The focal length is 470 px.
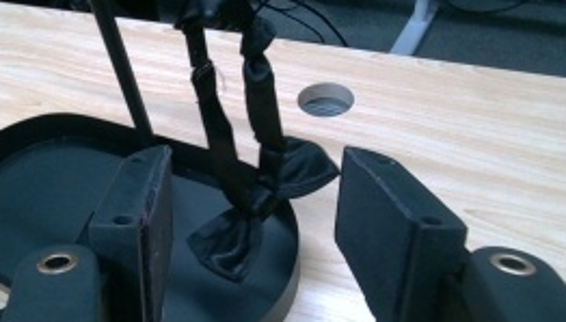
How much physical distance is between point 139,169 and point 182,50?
444mm

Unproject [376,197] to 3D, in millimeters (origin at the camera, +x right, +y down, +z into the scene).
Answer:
(17, 7, 89)

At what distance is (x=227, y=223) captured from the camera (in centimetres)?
26.9

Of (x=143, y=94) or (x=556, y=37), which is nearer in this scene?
(x=143, y=94)

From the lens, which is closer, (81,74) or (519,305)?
(519,305)

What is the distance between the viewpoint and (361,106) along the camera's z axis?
42.4 centimetres

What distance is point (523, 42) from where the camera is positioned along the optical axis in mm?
1611

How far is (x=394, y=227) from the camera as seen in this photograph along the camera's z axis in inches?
3.25

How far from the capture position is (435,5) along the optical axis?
1.752 metres

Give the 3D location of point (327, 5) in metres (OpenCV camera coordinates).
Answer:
(0.163, -0.600, 1.861)

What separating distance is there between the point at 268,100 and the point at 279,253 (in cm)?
12.3

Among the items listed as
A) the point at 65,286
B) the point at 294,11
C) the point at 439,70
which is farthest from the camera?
the point at 294,11

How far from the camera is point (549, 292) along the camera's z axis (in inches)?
2.62

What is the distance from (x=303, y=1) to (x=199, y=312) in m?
1.761

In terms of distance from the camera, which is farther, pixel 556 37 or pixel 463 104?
pixel 556 37

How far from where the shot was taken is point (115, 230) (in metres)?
0.070

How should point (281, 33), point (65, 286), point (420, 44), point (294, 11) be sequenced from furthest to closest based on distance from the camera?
point (294, 11)
point (281, 33)
point (420, 44)
point (65, 286)

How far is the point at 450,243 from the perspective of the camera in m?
0.077

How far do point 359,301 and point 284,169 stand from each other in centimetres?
9.7

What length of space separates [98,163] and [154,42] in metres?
0.196

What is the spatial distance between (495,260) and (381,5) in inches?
74.21

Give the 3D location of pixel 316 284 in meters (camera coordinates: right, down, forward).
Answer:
(0.020, 0.078, 0.303)

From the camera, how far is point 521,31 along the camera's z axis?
64.96 inches
